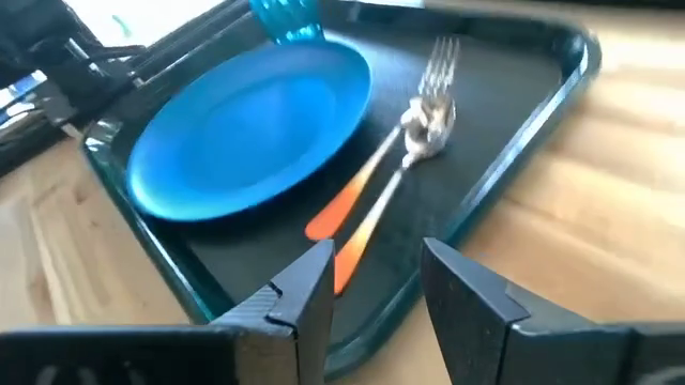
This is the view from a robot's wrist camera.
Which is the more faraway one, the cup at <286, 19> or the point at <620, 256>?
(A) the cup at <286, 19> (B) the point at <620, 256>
A
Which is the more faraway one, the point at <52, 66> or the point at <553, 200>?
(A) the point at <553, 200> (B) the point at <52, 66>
B
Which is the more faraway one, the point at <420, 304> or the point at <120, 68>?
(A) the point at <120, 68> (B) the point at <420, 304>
A
